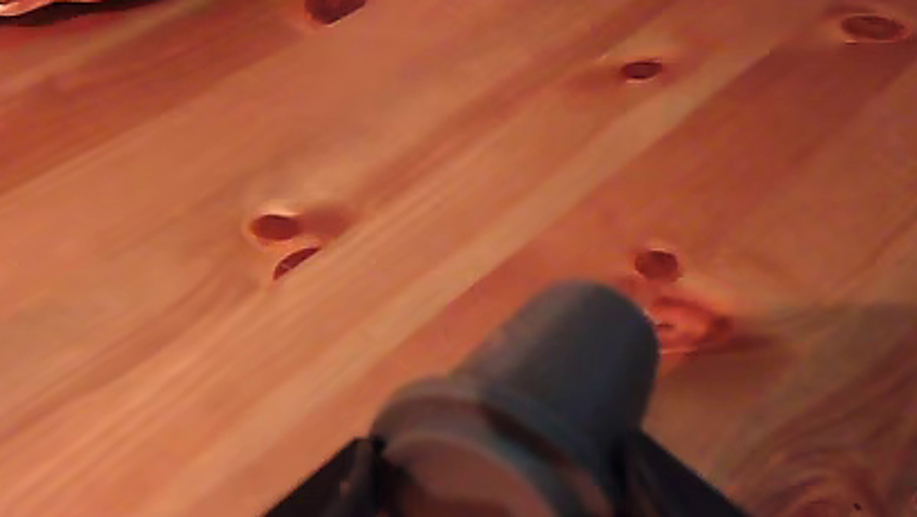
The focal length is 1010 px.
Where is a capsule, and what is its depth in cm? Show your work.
Pixel: (520, 448)
Edges: (376, 420), (617, 466)
Apparent size = √((617 − 376)² + (466 − 420)²) = 245 px
Actual size ≈ 3.0 cm
Depth = focal length × actual size ÷ apparent size = 1010 × 3.0 ÷ 245 = 12.4 cm
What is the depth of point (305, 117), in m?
0.377
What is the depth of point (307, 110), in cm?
37.9
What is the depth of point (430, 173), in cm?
36.0
